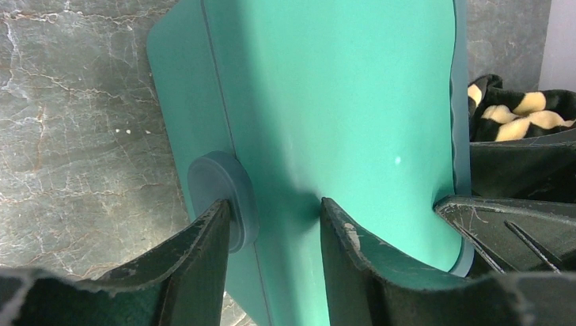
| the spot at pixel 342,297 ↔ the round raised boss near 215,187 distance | 3 in |
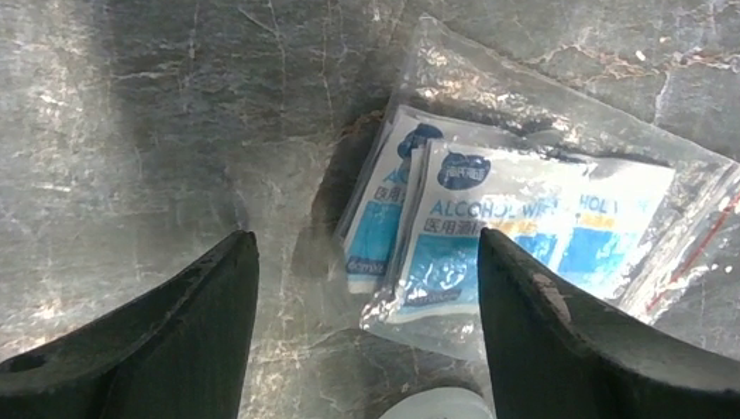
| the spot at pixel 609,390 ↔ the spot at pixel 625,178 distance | 5 in |
